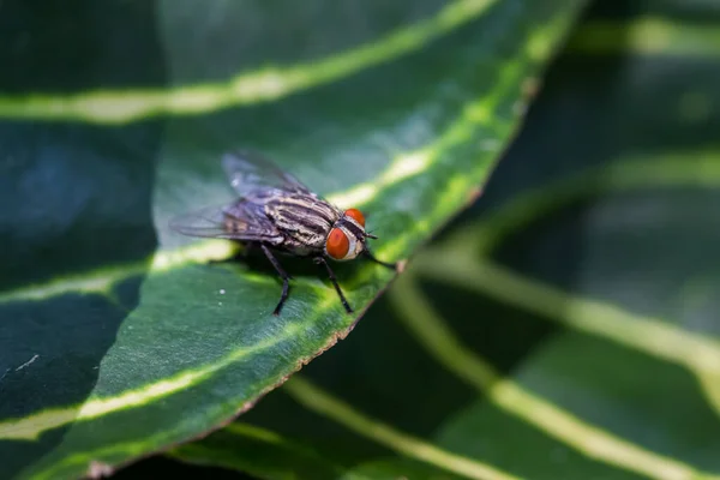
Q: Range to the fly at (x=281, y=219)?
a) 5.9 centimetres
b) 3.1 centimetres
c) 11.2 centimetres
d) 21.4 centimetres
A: a
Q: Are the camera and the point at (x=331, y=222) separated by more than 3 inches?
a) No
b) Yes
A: a
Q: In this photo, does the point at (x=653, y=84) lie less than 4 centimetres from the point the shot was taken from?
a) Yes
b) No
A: b
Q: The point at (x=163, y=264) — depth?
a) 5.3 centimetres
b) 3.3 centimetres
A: a
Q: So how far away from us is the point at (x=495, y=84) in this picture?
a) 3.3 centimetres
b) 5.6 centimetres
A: b
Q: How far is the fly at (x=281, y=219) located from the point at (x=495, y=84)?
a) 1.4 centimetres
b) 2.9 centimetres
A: a
